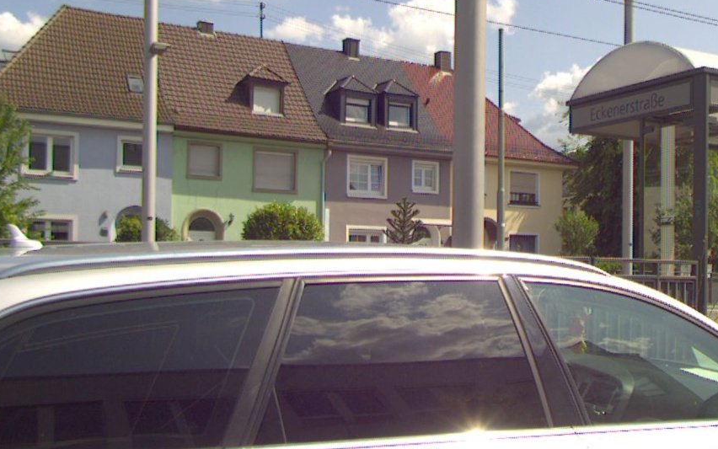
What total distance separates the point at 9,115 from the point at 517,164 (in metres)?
21.7

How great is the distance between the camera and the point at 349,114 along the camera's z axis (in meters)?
36.2

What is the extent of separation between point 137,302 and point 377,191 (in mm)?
33409

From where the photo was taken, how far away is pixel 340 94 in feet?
118

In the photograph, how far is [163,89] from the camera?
32350 millimetres

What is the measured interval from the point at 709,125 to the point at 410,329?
7.03m

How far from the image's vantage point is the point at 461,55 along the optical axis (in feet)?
20.6

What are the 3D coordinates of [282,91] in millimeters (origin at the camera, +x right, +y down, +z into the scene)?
(-3161, -5377, 35363)

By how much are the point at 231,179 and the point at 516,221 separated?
13889mm

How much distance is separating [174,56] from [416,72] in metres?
12.3

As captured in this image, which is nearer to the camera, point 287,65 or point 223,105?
point 223,105

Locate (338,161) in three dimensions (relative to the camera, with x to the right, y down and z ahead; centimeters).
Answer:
(-81, -251, 3451)

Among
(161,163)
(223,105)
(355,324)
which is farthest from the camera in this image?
(223,105)

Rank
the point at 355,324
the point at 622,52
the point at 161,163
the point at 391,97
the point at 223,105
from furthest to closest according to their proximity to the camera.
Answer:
1. the point at 391,97
2. the point at 223,105
3. the point at 161,163
4. the point at 622,52
5. the point at 355,324

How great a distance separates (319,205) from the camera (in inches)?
1340

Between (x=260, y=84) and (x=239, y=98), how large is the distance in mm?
1142

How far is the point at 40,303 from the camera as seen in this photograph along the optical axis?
70.6 inches

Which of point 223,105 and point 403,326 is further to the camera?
point 223,105

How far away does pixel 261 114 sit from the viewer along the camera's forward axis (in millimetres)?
33583

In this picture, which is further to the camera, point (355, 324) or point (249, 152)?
point (249, 152)

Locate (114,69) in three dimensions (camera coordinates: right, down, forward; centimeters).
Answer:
(-927, -565, 3231)

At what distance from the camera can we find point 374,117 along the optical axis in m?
36.6

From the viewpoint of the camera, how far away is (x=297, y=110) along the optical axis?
34740 mm
